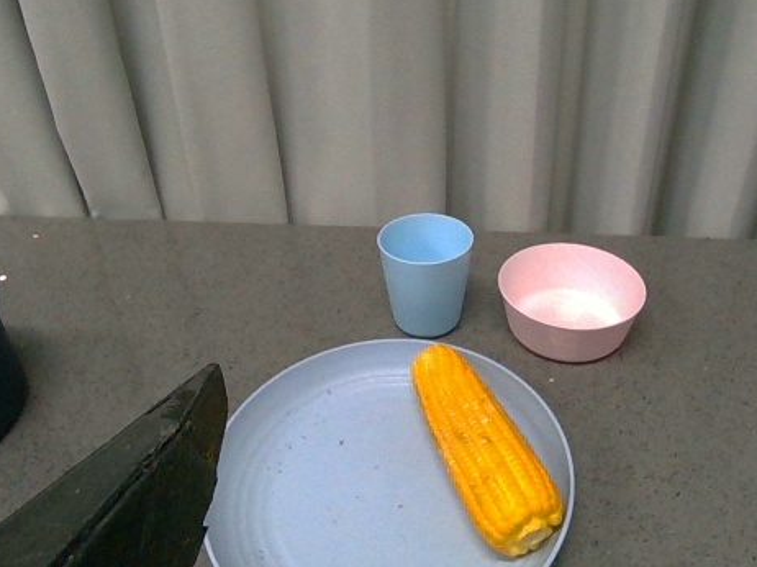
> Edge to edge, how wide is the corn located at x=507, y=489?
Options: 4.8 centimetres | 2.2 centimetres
4.8 centimetres
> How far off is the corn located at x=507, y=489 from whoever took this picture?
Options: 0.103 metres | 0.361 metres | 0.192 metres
0.361 metres
